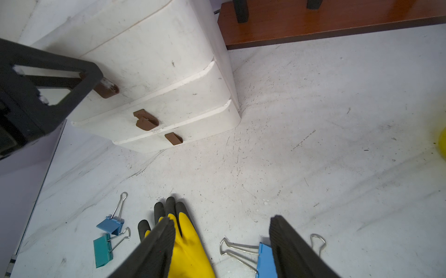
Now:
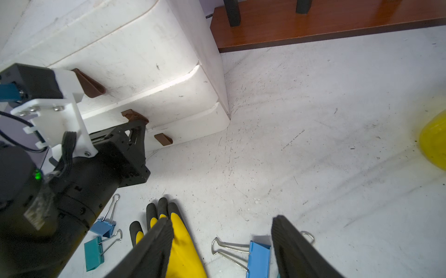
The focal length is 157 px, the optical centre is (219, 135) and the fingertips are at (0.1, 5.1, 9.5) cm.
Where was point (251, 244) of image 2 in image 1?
[260, 246]
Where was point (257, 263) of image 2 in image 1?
[266, 264]
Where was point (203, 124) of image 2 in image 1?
[214, 123]
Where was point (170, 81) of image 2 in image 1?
[185, 78]
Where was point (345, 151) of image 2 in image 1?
[359, 152]
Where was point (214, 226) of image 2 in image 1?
[223, 227]
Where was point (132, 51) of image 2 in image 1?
[148, 49]
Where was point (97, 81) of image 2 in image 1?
[111, 80]
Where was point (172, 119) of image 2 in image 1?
[184, 118]
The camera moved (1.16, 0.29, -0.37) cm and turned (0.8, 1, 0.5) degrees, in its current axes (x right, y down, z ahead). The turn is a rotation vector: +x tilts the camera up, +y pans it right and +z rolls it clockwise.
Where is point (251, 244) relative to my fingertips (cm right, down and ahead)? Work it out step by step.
Same point in image 1: (260, 246)
Lens distortion: small
Corrected for the turn = (260, 246) rotated by (-0.8, -1, -0.5) degrees = (258, 248)
Parallax in x = 258 - 251 = 7 px, too small to triangulate
Depth by eye ≈ 24.3 cm
Right of the camera ≈ 4.9 cm
Down from the camera ≈ 15.9 cm
Offset = (right, down, depth) - fingertips = (4.9, 15.9, 24.3) - (0.1, 5.1, 9.5) = (4.8, 10.8, 14.8) cm
Between the fingers? no
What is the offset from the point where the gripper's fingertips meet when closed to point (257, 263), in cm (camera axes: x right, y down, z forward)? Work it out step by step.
Same point in image 1: (266, 264)
Lens distortion: small
Corrected for the turn = (266, 264) rotated by (-0.8, -1, -0.5) degrees = (265, 267)
Parallax in x = 265 - 257 = 8 px, too small to triangulate
Depth by eye ≈ 22.8 cm
Right of the camera ≈ 5.6 cm
Down from the camera ≈ 17.4 cm
Offset = (right, down, depth) - fingertips = (5.6, 17.4, 22.8) - (0.1, 5.1, 9.5) = (5.5, 12.3, 13.3) cm
Between the fingers? no
